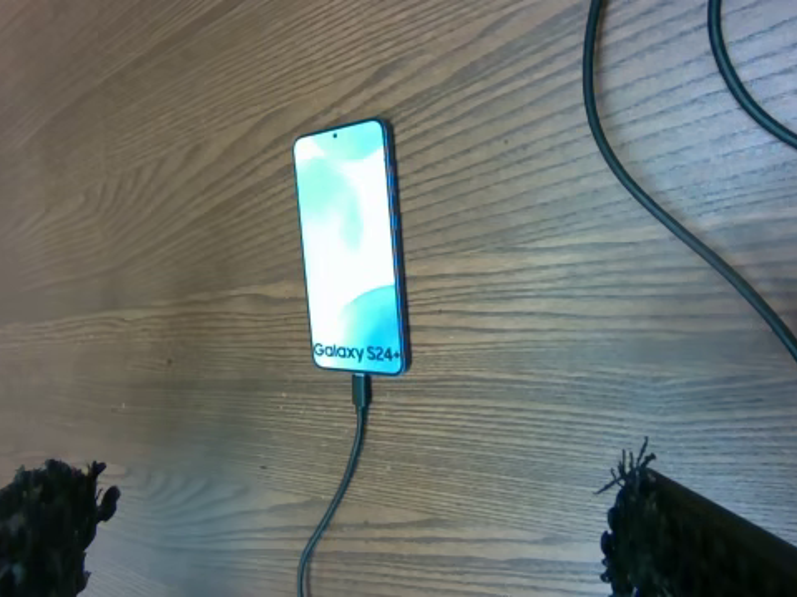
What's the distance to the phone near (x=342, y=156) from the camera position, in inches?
roughly 13.5in

